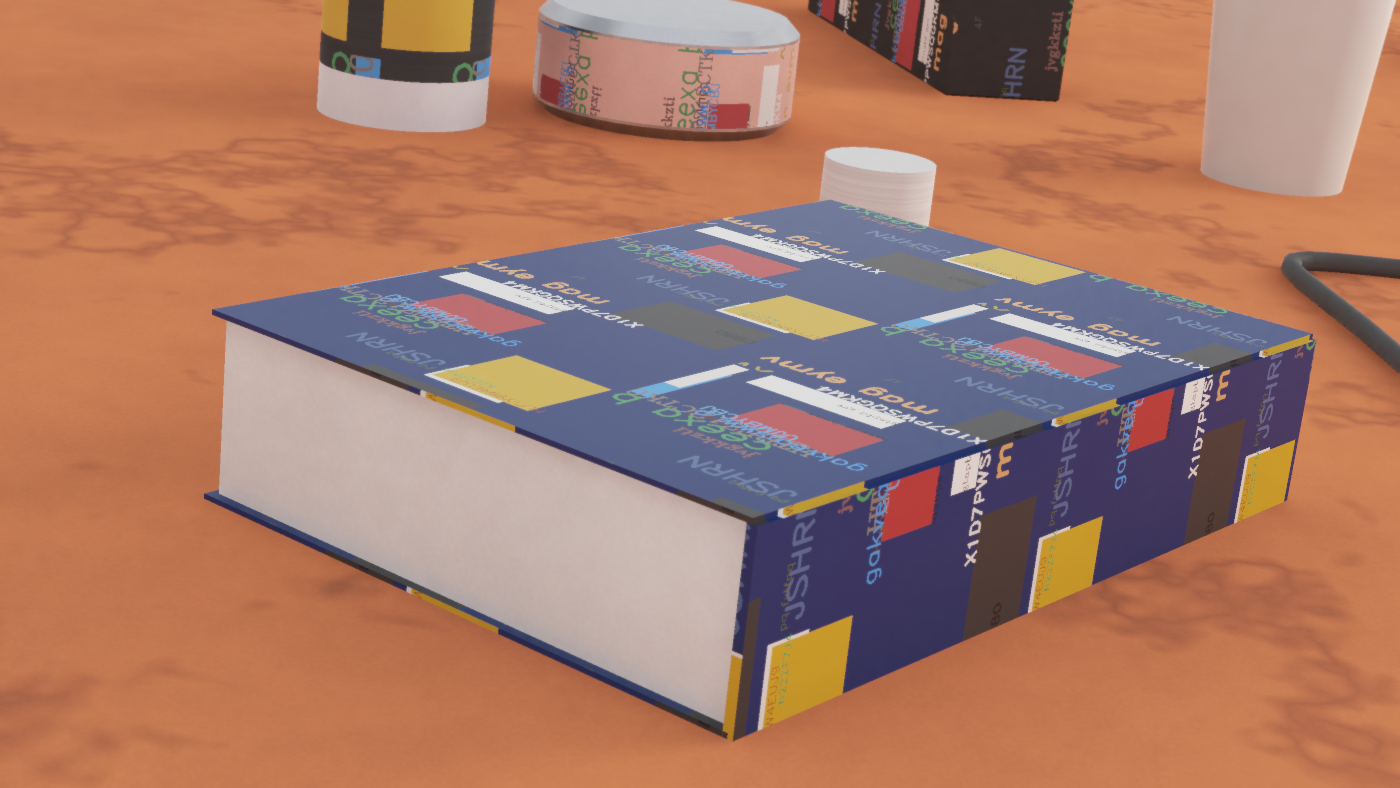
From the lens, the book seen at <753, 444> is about 371 mm away.
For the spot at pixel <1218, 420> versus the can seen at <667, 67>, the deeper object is the can seen at <667, 67>.
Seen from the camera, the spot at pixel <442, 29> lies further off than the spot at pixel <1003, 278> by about 235 mm.
